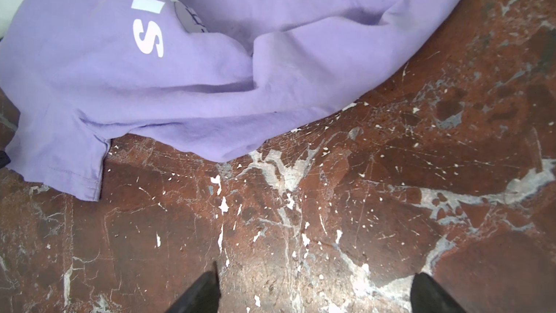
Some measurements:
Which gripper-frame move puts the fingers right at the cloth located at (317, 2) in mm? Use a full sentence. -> The displacement from the fingertips to the cloth located at (317, 2) in the end-effector frame is 8mm to the right, 92mm up and 182mm forward.
